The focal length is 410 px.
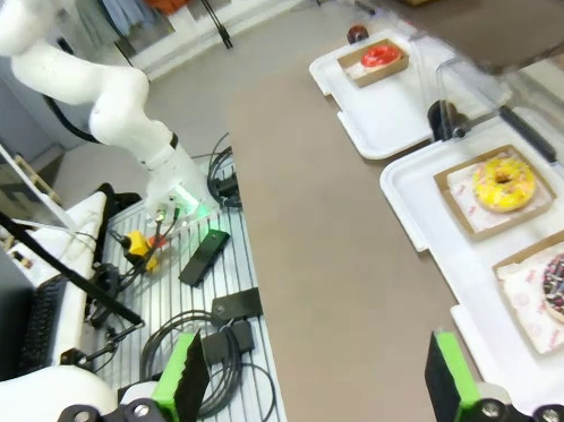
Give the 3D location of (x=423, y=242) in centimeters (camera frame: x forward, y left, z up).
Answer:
(53.2, -19.0, -4.2)

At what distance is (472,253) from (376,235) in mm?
152

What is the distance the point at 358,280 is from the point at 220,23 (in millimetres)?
3959

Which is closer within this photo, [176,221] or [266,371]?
[266,371]

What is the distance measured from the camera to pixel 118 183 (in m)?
3.003

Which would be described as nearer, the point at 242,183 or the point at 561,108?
the point at 561,108

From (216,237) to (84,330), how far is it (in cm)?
45.0

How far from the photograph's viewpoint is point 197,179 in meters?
1.063

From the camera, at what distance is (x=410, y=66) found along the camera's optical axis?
0.855 meters

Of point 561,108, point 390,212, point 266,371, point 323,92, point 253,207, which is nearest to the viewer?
point 561,108

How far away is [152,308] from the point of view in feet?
3.043

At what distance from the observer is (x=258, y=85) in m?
1.103

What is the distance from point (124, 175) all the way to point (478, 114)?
287.6 centimetres

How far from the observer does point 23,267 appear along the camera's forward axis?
121.4 centimetres

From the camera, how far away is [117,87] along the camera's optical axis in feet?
2.833

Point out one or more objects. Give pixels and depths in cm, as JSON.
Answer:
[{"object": "yellow donut", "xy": [503, 182], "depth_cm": 53.1}]

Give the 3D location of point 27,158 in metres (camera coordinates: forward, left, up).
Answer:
(4.021, 2.884, 0.613)

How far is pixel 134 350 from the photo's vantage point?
0.863m
